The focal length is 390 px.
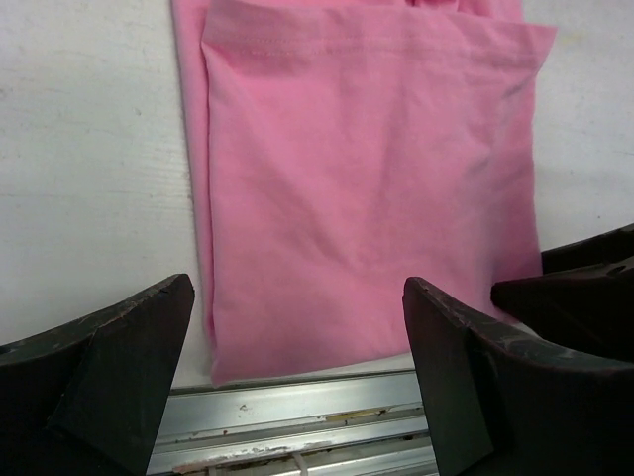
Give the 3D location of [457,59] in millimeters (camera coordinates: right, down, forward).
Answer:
(83, -103, 218)

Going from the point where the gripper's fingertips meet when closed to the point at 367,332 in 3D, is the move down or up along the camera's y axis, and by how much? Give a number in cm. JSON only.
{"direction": "down", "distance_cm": 3.2}

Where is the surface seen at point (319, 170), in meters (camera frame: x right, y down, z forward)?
(0.005, -0.038, 0.204)

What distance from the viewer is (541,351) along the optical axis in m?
0.077

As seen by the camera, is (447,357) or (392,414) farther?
(392,414)

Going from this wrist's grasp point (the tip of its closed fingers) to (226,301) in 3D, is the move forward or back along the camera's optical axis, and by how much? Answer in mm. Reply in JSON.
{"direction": "forward", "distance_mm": 31}

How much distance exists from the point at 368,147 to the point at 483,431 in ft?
0.527

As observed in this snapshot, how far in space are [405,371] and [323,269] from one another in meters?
0.093

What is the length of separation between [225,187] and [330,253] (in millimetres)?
64

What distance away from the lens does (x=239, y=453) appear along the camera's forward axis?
0.693ft

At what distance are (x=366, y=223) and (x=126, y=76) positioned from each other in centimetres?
14.0

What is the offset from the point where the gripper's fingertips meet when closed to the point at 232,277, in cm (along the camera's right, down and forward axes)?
(-3.1, 0.0, 3.3)

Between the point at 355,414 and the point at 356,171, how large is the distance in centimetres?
14.5

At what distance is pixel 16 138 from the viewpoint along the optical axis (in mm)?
169

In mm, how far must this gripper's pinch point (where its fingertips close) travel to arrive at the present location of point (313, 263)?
54

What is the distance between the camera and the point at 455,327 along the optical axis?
0.097m

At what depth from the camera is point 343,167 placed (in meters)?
0.209

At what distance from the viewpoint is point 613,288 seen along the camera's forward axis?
0.597 feet

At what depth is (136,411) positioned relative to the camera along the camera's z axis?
0.347 ft

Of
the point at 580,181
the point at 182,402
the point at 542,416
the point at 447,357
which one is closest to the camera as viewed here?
the point at 542,416

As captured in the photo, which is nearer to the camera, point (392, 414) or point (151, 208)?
point (151, 208)

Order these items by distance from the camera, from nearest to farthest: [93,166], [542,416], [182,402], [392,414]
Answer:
[542,416], [93,166], [182,402], [392,414]

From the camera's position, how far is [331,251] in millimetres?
207

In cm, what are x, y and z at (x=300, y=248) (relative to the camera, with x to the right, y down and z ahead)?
(-0.5, 0.3, 19.9)

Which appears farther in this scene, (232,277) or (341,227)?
(341,227)

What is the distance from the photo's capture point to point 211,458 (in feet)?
0.676
